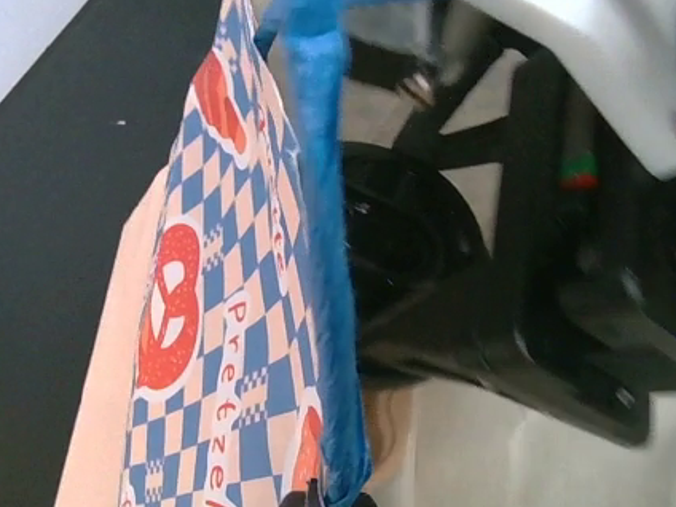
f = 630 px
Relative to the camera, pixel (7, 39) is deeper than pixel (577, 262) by 53.6 cm.
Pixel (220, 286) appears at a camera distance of 18.1 cm.
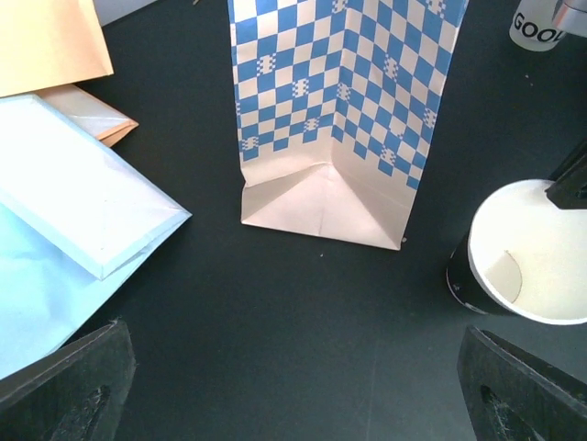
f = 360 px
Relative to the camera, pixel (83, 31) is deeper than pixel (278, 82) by 14.6 cm.
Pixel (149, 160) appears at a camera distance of 38.7 cm.
